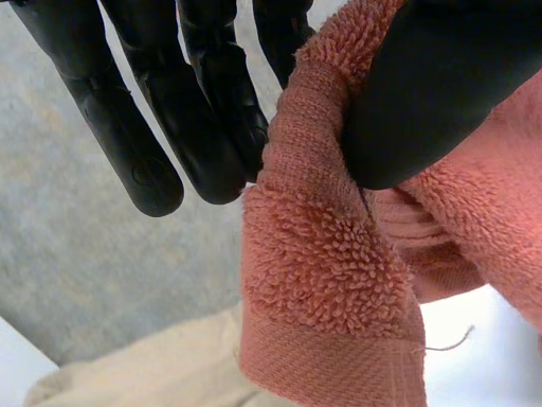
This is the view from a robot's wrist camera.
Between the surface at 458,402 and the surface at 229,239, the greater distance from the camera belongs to the surface at 229,239.
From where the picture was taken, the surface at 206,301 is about 74.7 centimeters away.
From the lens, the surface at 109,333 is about 70.4 centimeters away.
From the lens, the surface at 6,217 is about 62.9 centimeters away.
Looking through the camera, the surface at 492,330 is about 38.6 centimeters away.
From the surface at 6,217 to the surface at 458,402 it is 64.7 centimeters.
